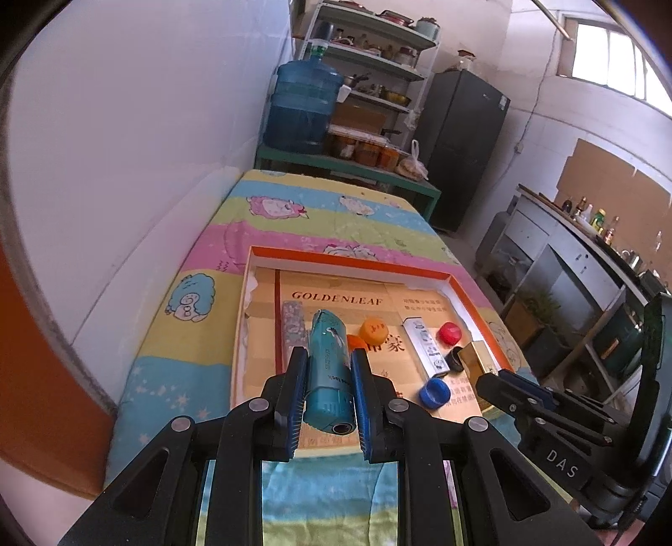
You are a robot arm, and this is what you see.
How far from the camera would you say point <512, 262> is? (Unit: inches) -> 52.3 in
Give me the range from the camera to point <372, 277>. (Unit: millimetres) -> 353 mm
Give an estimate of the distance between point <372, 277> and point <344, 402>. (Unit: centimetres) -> 26.9 cm
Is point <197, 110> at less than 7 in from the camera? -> no
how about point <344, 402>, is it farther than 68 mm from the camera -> yes
